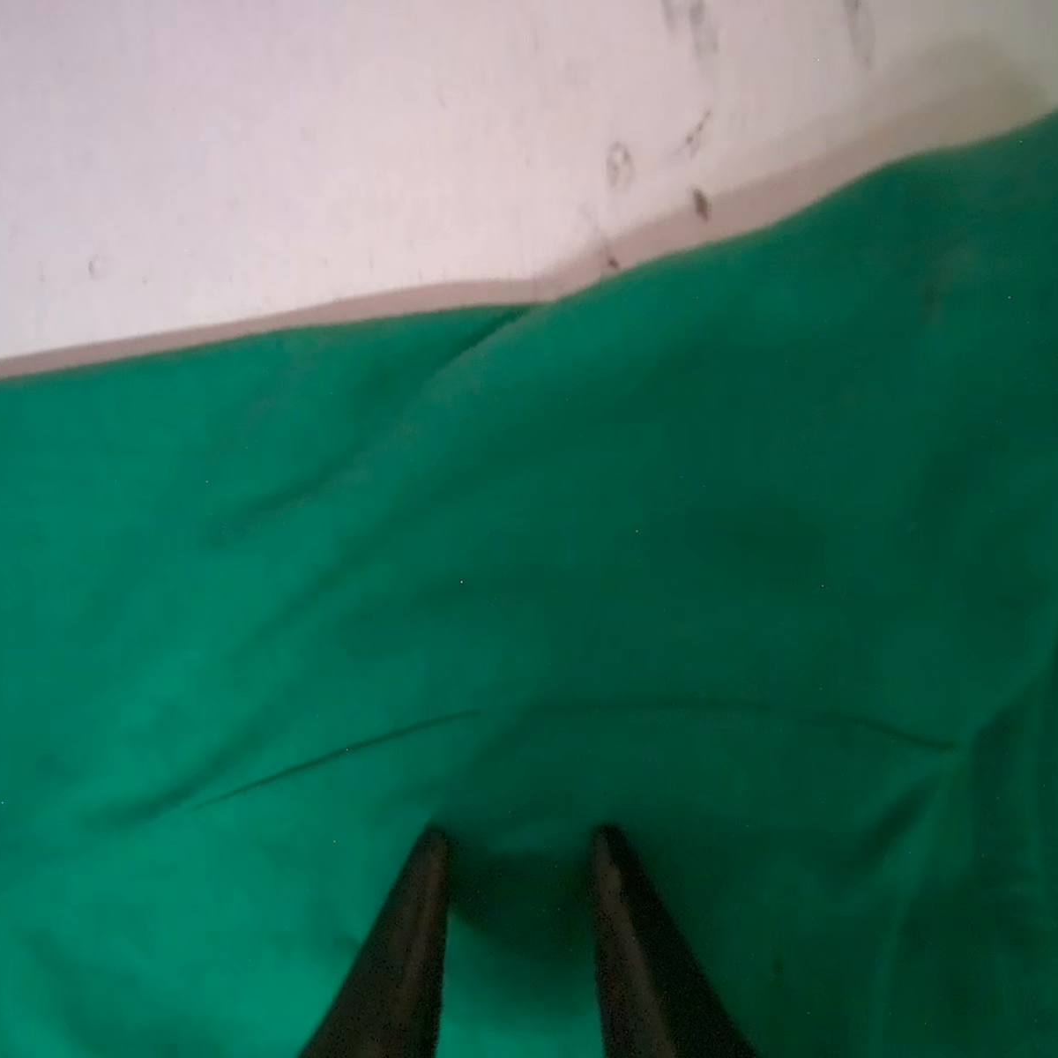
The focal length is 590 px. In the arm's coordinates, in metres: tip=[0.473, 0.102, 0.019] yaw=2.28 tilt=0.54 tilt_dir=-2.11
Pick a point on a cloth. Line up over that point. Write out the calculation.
Cloth: at (758, 556)
Going straight down, the gripper lands at: (511, 863)
Gap right in the image: about 0.036 m
Gap up in the image: about 0.045 m
Image right, in the arm's axes = (cos(yaw), sin(yaw)) = (cos(2.28), sin(2.28)) = (-0.651, 0.759)
Image up, in the arm's axes = (-sin(yaw), cos(yaw)) = (-0.759, -0.651)
Move = gap right * image right + gap up * image up = 0.036 * (-0.651, 0.759) + 0.045 * (-0.759, -0.651) = (-0.058, -0.002) m
Target = tip + move = (0.473, 0.102) + (-0.058, -0.002) = (0.415, 0.100) m
Length of the move = sqrt((-0.058)^2 + (-0.002)^2) = 0.058 m
Lined up to begin with (within 0.02 m)? 0.058 >= 0.02, so no
